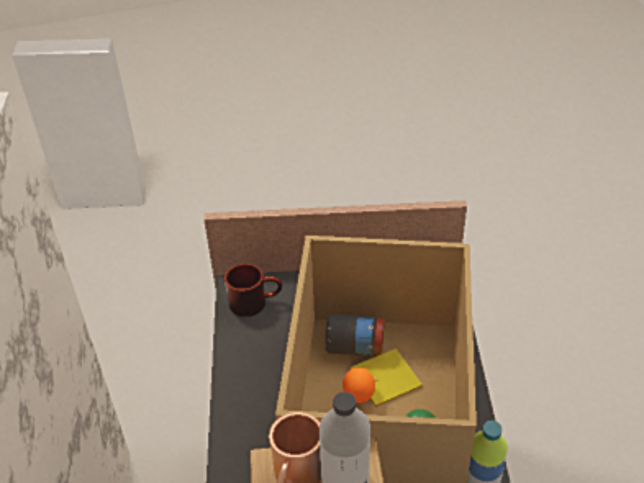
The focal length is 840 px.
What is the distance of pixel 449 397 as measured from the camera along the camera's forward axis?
5.055 feet

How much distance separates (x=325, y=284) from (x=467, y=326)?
342mm

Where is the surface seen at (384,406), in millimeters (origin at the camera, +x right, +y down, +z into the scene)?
(114, 303, 1530)

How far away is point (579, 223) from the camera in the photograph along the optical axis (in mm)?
2850

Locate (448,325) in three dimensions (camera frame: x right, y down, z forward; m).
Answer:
(0.252, 0.167, 1.667)

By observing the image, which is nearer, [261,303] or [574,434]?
[261,303]

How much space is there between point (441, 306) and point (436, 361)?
0.107 meters

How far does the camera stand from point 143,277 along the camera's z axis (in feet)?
8.901

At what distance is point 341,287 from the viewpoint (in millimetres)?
1624

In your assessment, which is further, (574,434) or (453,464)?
(574,434)

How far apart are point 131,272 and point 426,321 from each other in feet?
4.390

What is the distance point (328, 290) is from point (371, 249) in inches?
5.52

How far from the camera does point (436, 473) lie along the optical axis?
1.333 metres

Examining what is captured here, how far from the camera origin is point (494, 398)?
2.321 metres

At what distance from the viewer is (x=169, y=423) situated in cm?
229.9

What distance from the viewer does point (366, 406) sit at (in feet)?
5.023
